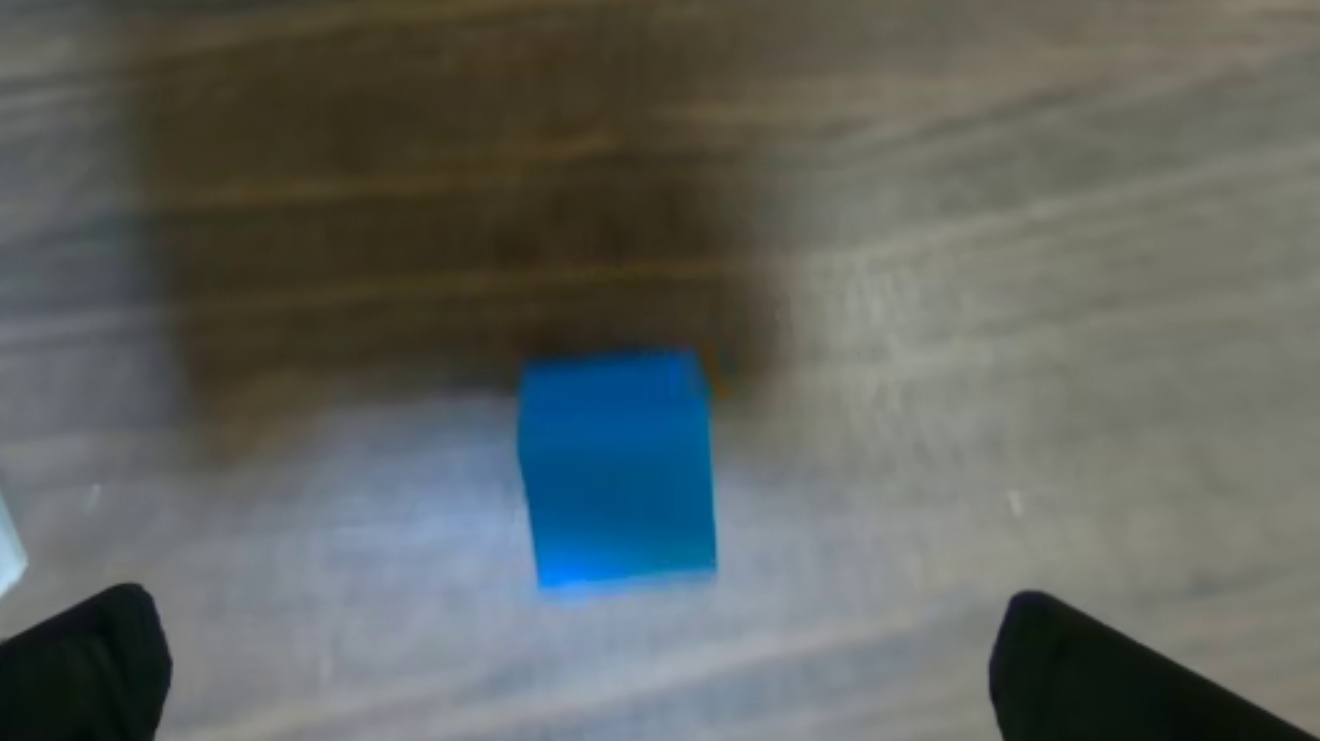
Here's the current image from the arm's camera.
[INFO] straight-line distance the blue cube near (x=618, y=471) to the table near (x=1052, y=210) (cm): 8
